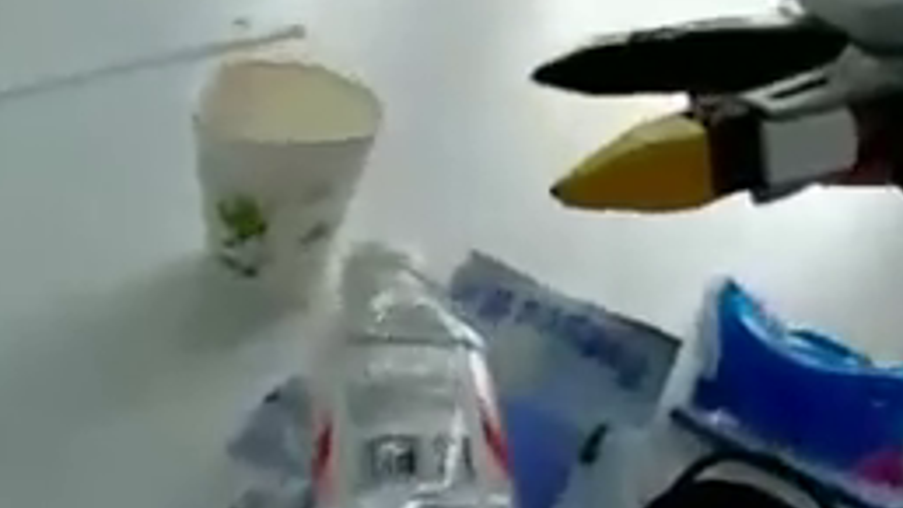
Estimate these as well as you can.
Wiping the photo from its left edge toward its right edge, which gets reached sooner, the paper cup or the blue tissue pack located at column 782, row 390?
the paper cup
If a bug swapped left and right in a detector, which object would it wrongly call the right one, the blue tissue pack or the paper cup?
the paper cup
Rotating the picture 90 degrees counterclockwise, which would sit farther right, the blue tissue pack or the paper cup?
the blue tissue pack
